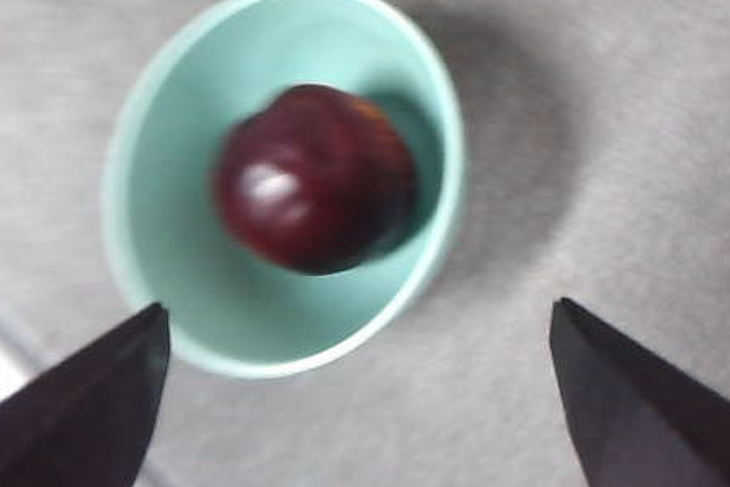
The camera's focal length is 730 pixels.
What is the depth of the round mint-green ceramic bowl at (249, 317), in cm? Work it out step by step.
Real size ≈ 12.4 cm
Edges: (137, 305), (432, 47)
Size in pixels = √((432 − 137)² + (305 − 47)²) = 392 px
Distance = focal length × real size / size in pixels = 730 × 12.4 / 392 = 23.1 cm
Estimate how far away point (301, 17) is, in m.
0.249
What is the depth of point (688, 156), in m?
0.228
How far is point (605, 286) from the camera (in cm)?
22.9
